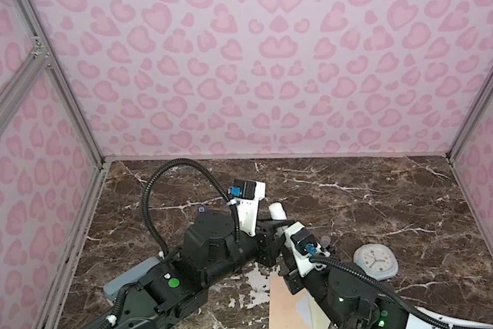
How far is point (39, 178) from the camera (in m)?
0.96
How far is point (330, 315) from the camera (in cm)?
59.7
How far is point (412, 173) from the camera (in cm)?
118.4
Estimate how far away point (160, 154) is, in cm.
125.7
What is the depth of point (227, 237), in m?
0.52
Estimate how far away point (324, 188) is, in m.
1.16
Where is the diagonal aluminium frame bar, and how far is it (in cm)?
(17, 86), 83.5 cm
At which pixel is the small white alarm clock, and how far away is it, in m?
(378, 262), 0.952 m
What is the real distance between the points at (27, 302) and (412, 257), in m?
0.98
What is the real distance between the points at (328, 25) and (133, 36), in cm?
49.8
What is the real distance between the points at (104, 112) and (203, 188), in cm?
37.9
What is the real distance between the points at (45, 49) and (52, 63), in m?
0.04
